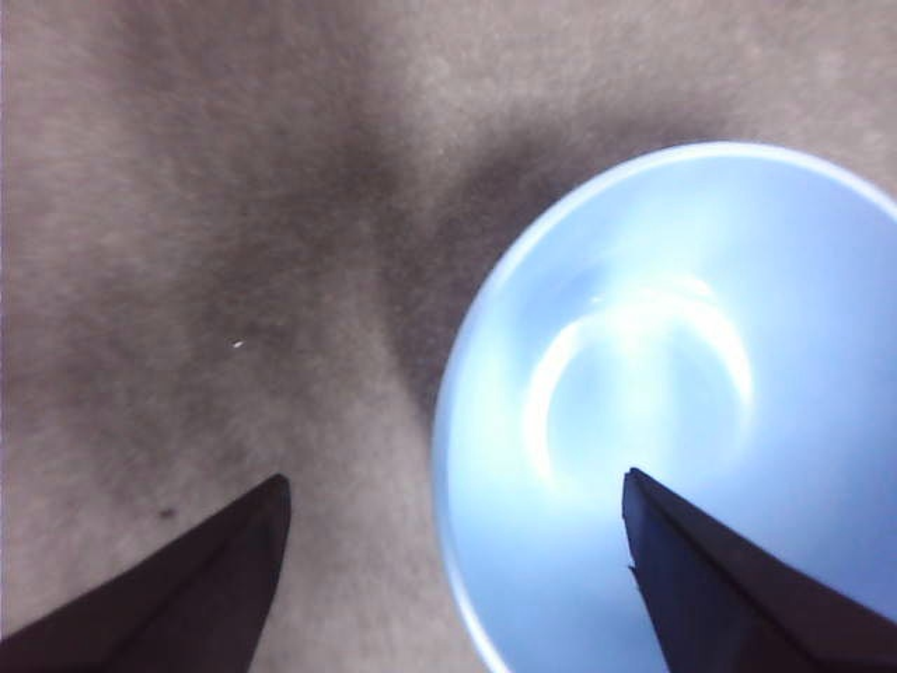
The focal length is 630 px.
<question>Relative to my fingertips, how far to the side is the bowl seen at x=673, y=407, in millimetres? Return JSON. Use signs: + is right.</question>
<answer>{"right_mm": 62}</answer>
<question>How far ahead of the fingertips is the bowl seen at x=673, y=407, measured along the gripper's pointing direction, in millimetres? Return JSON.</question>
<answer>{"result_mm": 62}</answer>
